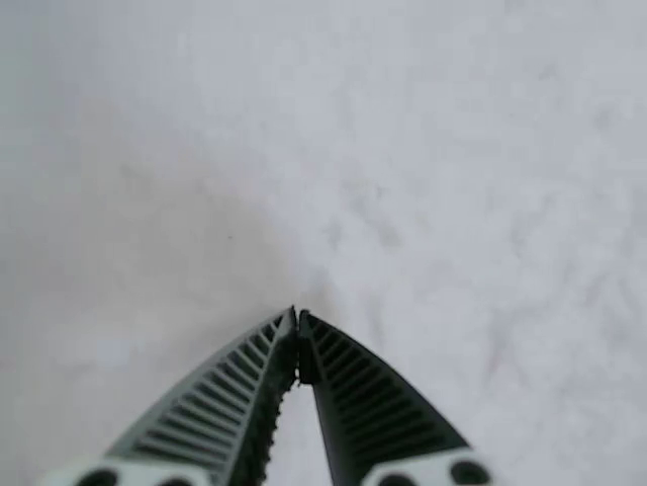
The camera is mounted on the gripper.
What depth would a depth sensor at the camera report for point (356, 269), in cm? Leave out the unit.
=> 12.3
What's the distance from my viewpoint to point (289, 139), in cm? Leave out the unit.
=> 11.6
Camera-to-point (396, 438) range, in cm? Leave out the unit.
=> 8.4
How far back from the lens is point (185, 21), in cm? Leave out the unit.
=> 11.1
Can you tell how far point (362, 112) is from the camera, in cm? Leave out the unit.
=> 11.4
Report the depth value at point (387, 319). In cm, please. Leave out the unit.
=> 12.6
